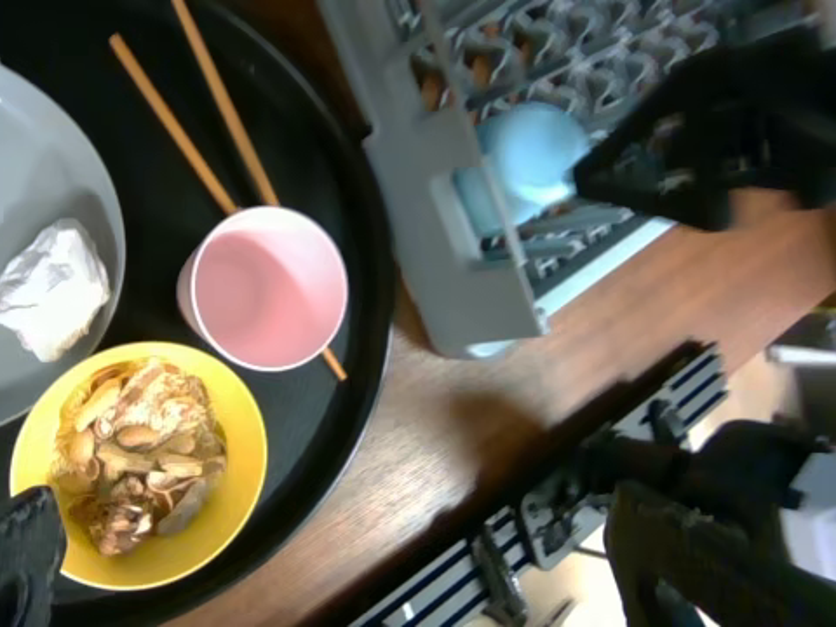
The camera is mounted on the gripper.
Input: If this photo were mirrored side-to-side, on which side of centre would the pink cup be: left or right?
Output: Right.
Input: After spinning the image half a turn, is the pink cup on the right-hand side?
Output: Yes.
